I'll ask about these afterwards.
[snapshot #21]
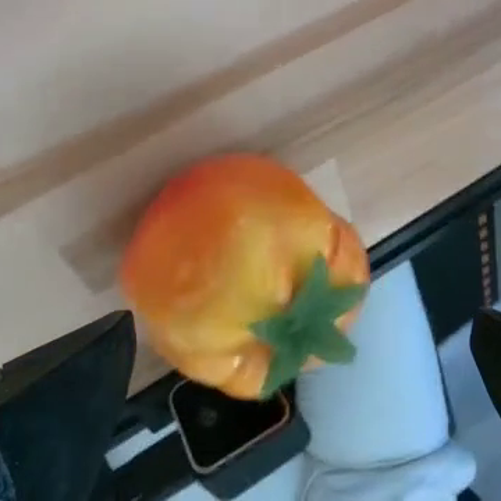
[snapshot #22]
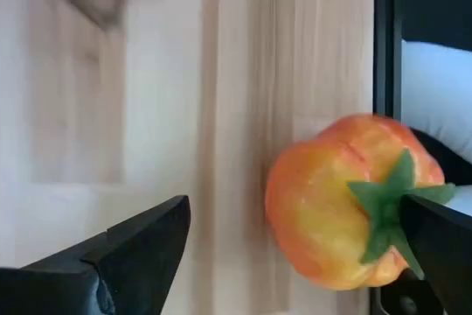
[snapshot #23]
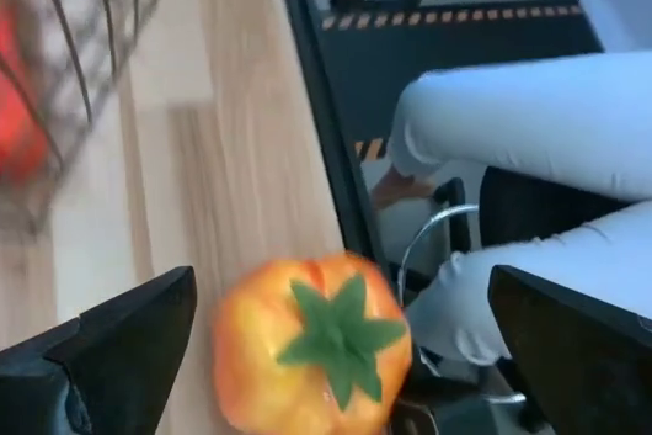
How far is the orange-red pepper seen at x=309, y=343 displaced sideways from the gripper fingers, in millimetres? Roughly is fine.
Left 9 mm.
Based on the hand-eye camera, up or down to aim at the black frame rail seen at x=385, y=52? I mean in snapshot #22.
Up.
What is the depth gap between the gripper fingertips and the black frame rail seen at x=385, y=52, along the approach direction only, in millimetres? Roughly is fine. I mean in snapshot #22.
About 90 mm.
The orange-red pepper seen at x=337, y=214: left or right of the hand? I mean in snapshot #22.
Right.
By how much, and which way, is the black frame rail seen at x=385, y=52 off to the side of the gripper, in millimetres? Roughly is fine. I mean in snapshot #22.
Right 61 mm.
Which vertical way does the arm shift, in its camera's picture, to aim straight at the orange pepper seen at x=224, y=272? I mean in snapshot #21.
Up.
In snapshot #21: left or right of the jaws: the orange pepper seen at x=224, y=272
Left.
